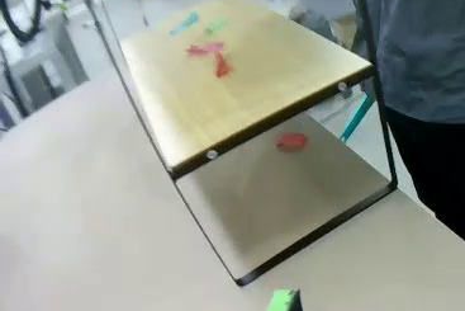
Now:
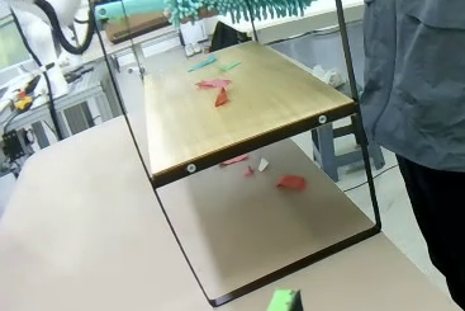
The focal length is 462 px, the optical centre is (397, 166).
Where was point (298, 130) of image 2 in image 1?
[317, 99]
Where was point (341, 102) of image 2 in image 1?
[358, 65]
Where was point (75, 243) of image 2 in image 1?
[71, 231]
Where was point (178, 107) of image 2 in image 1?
[171, 79]
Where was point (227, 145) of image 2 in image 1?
[248, 125]
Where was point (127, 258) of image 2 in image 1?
[133, 242]
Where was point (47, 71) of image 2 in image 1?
[3, 43]
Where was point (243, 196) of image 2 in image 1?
[244, 159]
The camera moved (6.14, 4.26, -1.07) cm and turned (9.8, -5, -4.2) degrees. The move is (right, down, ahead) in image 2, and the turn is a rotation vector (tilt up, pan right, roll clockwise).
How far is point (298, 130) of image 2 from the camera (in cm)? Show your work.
Match in image 1: (317, 99)
Lens distortion: small
With the camera's turn undone = (317, 99) rotated by (-9.8, 5, 4.2) degrees = (361, 175)
Disparity in x = 361 - 298 = 63 px
Pixels from centre = 361 - 397 = -36 px
Depth = (focal length * move right - pixels from centre * move ahead) / disparity = (462 * 6.14 - (-36) * (-1.07)) / 63 = (2836.68 - 38.52) / 63 = 2798.16 / 63 = 44.4 cm
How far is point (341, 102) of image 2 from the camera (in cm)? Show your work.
Match in image 1: (358, 65)
Lens distortion: small
With the camera's turn undone = (358, 65) rotated by (-9.8, 5, 4.2) degrees = (403, 145)
Disparity in x = 403 - 341 = 62 px
Pixels from centre = 403 - 397 = 6 px
Depth = (focal length * move right - pixels from centre * move ahead) / disparity = (462 * 6.14 - 6 * (-1.07)) / 62 = (2836.68 - (-6.42)) / 62 = 2843.1 / 62 = 45.9 cm
